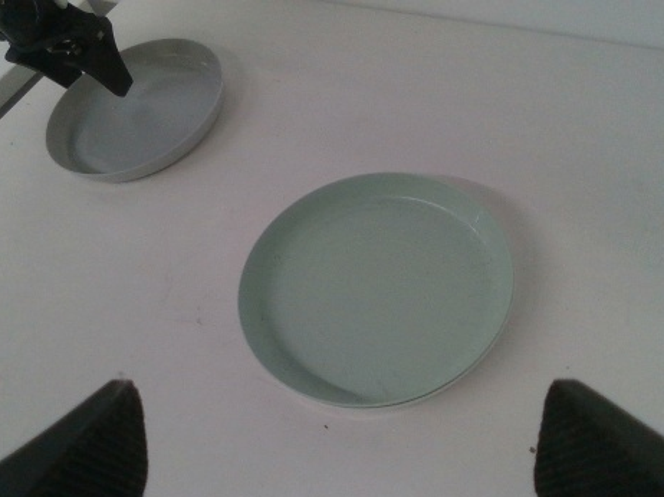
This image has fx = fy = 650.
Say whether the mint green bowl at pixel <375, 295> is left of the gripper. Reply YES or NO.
NO
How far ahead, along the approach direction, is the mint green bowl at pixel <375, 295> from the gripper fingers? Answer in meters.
0.310 meters
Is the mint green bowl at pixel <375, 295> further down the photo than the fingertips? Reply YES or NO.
NO
